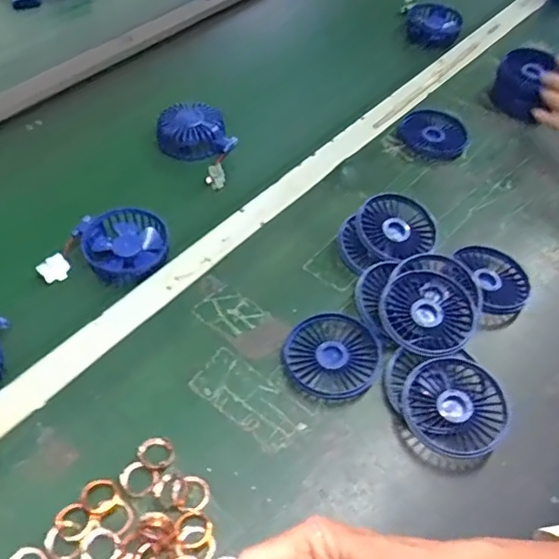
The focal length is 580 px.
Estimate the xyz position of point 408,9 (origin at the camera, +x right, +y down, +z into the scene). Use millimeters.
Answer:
(219, -457, 977)

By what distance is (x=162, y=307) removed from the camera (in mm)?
564

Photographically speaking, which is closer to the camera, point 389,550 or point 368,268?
point 389,550

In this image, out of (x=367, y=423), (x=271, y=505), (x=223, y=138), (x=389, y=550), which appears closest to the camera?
(x=389, y=550)

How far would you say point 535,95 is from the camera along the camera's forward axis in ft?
2.494

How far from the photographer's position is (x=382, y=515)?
17.95 inches

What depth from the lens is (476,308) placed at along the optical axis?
1.811 feet

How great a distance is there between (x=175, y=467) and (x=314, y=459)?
4.52 inches

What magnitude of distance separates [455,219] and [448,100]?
0.237 m

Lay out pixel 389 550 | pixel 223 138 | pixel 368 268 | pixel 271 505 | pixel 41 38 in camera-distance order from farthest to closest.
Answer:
pixel 41 38 → pixel 223 138 → pixel 368 268 → pixel 271 505 → pixel 389 550

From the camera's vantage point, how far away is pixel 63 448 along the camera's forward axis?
18.66 inches

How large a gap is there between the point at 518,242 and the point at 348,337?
263 mm

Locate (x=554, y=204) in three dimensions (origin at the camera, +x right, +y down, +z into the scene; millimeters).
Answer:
(338, -93, 710)

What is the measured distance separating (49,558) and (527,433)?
40.4cm

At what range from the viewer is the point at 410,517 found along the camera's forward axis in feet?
1.501

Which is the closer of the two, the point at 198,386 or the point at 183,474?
the point at 183,474

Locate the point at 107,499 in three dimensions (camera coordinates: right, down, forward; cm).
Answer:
(-13.2, 16.9, 44.3)

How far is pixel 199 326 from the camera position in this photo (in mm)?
550

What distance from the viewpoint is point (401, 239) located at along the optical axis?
60.9 cm

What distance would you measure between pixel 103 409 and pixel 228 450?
11.5cm

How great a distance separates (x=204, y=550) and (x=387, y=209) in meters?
0.382

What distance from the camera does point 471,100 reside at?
82.1cm
